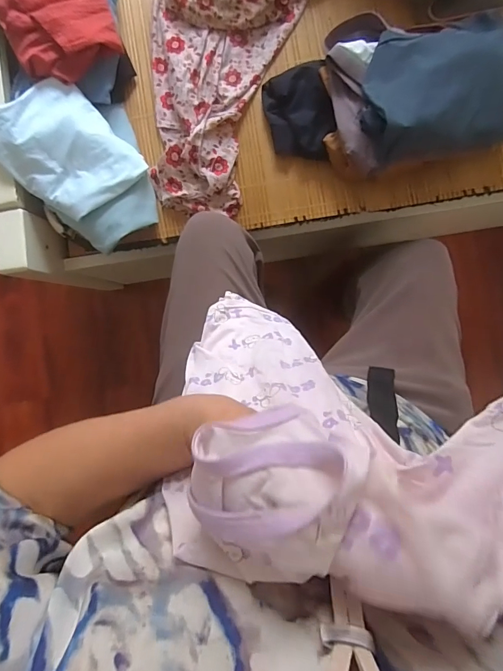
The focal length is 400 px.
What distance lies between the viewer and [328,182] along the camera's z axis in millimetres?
631

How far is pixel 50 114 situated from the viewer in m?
0.531

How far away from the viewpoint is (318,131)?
0.590 m

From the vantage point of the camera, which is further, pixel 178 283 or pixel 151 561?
pixel 178 283

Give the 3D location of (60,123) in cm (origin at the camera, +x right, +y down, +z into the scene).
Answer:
(-28.5, -31.9, 53.5)

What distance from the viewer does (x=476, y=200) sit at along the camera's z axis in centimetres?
64.7

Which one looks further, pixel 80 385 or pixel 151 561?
pixel 80 385

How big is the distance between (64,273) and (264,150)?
42.6cm

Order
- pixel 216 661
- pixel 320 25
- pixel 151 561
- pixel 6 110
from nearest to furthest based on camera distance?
pixel 216 661
pixel 151 561
pixel 6 110
pixel 320 25

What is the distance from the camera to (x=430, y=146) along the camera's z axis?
55.7 centimetres

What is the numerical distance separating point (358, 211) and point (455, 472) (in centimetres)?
46.1

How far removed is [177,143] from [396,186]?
1.159 feet

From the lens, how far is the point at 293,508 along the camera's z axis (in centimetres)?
22.7

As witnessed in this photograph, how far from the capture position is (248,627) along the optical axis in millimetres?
237

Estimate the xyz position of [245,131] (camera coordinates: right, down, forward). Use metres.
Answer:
(-0.010, -0.345, 0.623)

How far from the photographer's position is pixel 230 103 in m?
0.606

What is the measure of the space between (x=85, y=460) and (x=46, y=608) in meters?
0.089

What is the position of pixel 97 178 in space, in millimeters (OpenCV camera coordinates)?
(-237, -244, 567)

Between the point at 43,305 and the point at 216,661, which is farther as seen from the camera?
the point at 43,305

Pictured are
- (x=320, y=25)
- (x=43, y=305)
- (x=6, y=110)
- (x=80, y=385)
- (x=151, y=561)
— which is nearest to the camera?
(x=151, y=561)

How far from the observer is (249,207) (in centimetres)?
64.4

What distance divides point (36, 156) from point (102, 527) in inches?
20.79

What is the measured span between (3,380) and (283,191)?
0.916 metres
